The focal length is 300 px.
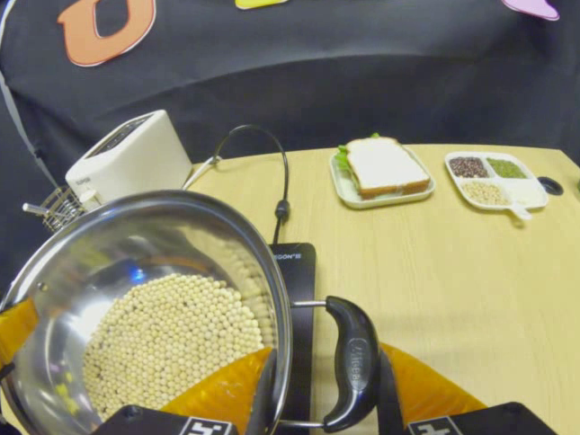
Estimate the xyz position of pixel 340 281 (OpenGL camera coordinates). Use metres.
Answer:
(0.058, -0.084, -0.323)

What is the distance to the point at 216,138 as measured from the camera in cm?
65.2

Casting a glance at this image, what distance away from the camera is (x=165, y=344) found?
18.9 centimetres

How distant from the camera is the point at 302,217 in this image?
1.368 feet

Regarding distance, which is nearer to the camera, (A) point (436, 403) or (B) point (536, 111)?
(A) point (436, 403)

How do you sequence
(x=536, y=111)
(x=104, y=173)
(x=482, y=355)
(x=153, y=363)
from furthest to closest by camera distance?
(x=536, y=111) → (x=104, y=173) → (x=482, y=355) → (x=153, y=363)

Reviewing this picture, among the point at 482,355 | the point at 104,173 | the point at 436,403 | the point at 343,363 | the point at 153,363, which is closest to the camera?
the point at 436,403

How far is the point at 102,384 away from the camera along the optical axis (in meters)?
0.16

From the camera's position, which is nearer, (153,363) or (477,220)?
(153,363)

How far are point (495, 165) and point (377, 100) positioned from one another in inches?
11.75

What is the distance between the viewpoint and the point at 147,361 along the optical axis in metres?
0.18

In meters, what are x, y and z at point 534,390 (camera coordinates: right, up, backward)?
(0.237, -0.190, -0.153)

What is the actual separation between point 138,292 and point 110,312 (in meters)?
0.04

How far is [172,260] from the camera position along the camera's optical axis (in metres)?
0.24

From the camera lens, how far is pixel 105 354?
0.606ft

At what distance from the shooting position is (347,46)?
1.604 feet

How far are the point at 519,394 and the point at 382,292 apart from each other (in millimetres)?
205

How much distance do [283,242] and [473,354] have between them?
0.921ft

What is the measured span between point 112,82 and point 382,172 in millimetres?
653

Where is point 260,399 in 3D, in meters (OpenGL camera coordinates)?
(-0.013, -0.076, -0.087)

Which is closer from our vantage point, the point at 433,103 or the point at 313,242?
the point at 313,242

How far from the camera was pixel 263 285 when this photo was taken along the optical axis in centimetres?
16.8
